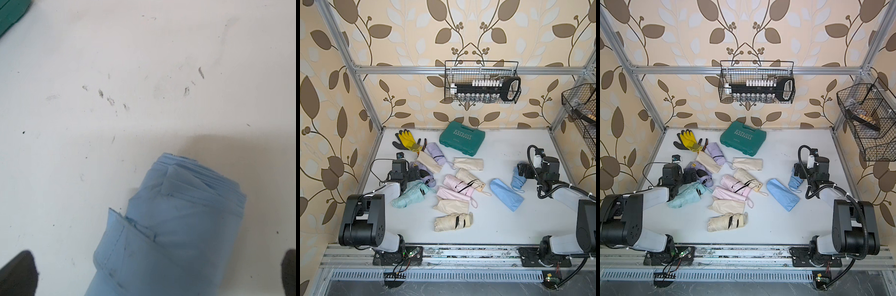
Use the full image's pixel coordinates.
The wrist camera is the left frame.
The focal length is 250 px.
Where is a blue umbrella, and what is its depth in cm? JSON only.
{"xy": [172, 234], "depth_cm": 14.0}
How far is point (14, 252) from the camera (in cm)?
19.1
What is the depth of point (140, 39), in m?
0.27
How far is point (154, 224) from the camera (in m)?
0.14
